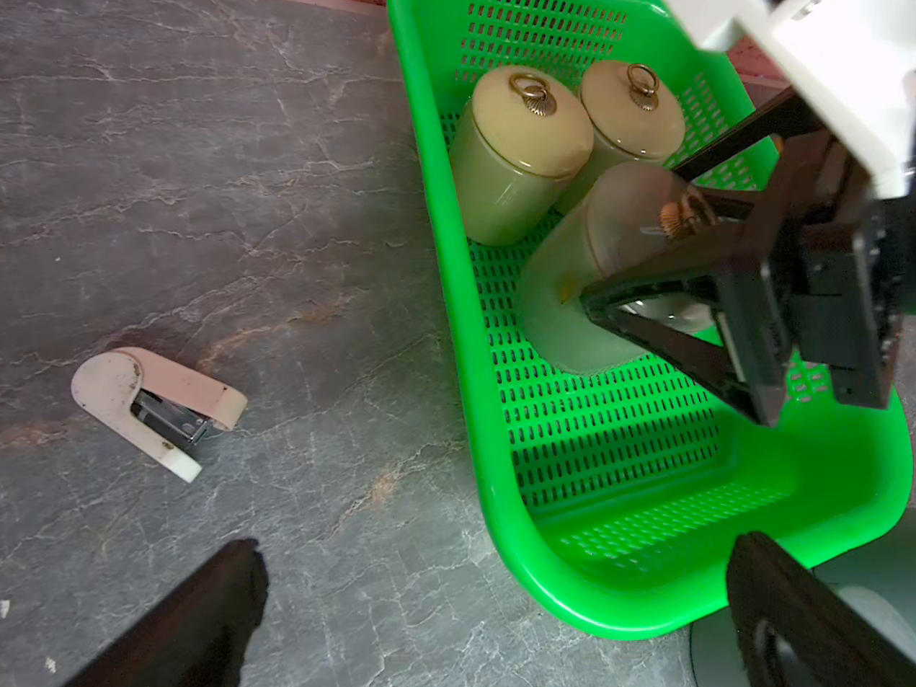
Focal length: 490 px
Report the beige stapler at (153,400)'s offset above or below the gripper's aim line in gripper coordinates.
Down by 61mm

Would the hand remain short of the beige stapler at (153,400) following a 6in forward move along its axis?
Nope

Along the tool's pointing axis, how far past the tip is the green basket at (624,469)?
170mm

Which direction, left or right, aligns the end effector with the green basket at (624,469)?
Right

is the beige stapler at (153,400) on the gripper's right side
Nope

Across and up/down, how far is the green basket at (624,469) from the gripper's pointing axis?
Right by 84mm / down by 156mm

